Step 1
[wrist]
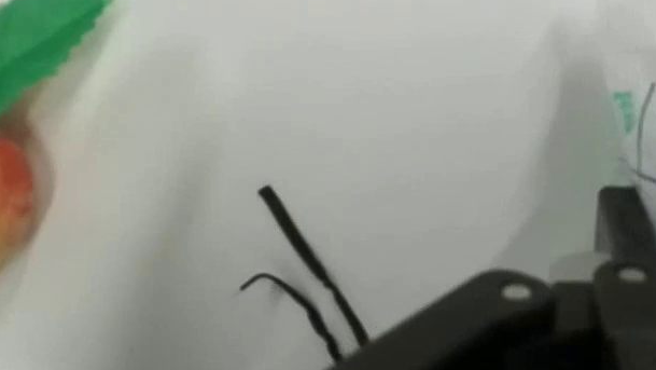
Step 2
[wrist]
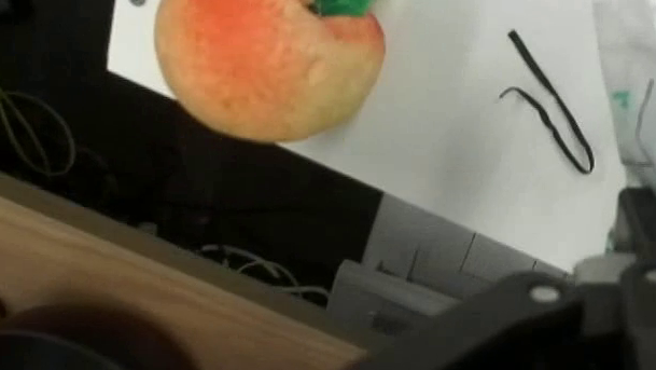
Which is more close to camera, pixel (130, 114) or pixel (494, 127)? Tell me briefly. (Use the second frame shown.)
Pixel (494, 127) is the nearer one.

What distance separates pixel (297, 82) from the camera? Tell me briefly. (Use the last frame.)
Maybe 239 millimeters.

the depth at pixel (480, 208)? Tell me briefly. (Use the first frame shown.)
I'd estimate 162 millimeters.

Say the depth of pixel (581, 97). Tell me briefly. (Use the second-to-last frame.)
Close to 151 millimeters.

